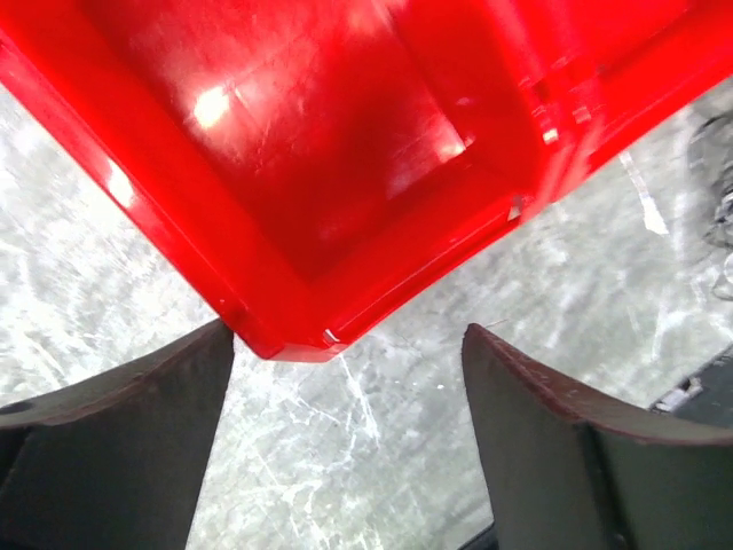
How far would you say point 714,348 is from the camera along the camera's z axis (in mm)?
281

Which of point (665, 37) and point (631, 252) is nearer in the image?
point (665, 37)

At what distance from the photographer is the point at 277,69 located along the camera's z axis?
0.184 metres

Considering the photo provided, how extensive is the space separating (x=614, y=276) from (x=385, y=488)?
0.603 ft

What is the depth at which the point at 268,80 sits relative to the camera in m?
0.185

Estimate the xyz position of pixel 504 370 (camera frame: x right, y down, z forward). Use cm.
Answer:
(3.3, 2.2, 10.4)

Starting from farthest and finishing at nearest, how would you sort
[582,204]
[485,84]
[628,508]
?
1. [582,204]
2. [485,84]
3. [628,508]

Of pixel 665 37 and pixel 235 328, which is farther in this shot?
pixel 665 37

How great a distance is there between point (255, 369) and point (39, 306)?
102mm

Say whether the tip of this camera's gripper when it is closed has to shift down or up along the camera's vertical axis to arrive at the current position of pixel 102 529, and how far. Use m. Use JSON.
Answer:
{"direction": "down", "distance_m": 0.027}

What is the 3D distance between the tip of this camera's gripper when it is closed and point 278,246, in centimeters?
7.5

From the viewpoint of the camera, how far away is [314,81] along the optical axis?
7.41 inches

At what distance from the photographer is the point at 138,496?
0.292 feet

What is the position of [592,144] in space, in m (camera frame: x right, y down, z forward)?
(0.077, -0.045, 0.149)

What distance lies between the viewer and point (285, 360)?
0.157m

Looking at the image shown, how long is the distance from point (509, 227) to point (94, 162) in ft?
0.477

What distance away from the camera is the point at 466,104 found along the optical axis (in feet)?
0.562

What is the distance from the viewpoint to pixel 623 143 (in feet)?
0.597

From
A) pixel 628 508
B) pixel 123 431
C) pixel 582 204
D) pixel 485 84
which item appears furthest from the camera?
pixel 582 204

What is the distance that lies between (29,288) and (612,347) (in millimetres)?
308

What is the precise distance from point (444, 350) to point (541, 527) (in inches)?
6.46

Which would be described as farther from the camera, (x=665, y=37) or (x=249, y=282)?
(x=665, y=37)

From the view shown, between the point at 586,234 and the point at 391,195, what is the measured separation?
0.362ft

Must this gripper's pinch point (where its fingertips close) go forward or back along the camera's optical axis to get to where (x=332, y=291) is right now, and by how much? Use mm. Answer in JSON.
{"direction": "forward", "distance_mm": 48}

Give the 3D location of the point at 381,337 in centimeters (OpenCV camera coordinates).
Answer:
(0.9, 3.1, 23.7)

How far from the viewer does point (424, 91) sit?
196mm

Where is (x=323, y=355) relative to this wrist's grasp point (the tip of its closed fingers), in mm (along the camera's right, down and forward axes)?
(-11, 14, 33)
